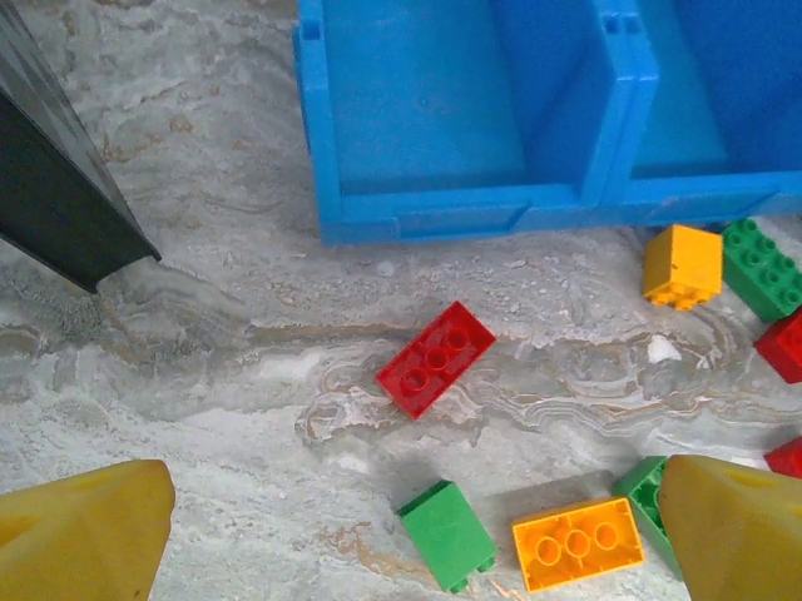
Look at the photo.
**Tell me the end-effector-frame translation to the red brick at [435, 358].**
Measured from the fingertips in the gripper's frame, the red brick at [435, 358] lies 1.2 centimeters to the right, 7.4 centimeters down and 16.3 centimeters forward.

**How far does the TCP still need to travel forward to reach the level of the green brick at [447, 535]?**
Still 9.4 centimeters.

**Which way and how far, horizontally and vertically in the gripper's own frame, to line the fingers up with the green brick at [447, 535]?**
Move the gripper 1.7 centimeters to the right and 12.9 centimeters down.

